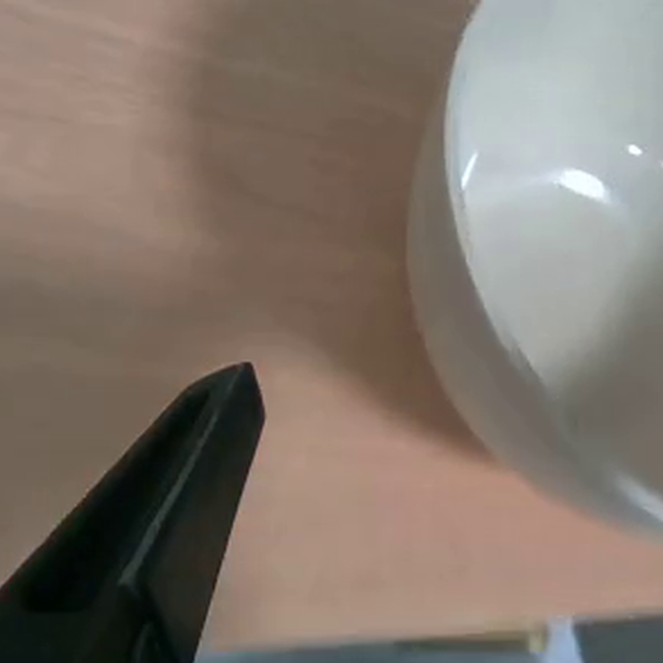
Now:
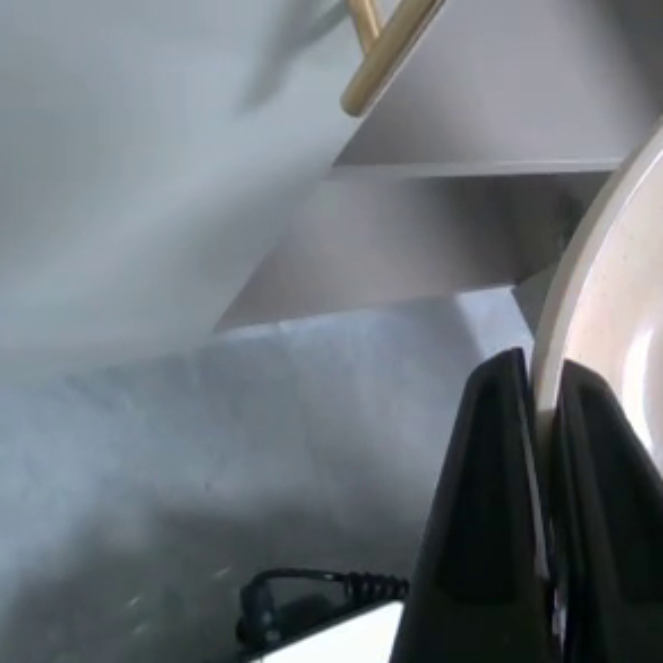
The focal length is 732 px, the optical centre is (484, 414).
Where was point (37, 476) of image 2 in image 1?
out of view
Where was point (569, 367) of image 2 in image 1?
on the gripper
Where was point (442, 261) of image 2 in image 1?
hidden
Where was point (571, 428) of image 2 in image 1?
on the gripper
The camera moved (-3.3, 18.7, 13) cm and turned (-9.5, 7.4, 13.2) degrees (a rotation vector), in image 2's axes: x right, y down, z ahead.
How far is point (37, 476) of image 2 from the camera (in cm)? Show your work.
Same point in image 1: out of view, so can't triangulate
Depth by eye ≈ 66.8 cm
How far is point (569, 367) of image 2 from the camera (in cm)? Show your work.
Same point in image 1: it moves with the camera, so can't triangulate
Depth by eye ≈ 10.9 cm
